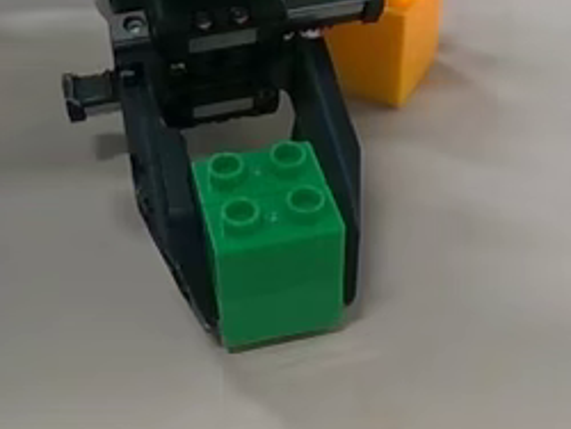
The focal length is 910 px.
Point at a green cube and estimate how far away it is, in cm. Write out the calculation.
Position in the image: (275, 220)
Edges: (260, 152), (291, 337)
Span in pixels = √((291 − 260)² + (337 − 152)²) = 188 px
Physical span ≈ 4.6 cm
Depth = focal length × physical span ÷ span in pixels = 910 × 4.6 ÷ 188 = 22.3 cm
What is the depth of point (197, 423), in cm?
21.4
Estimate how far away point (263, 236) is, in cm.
20.5
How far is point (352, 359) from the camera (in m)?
0.222
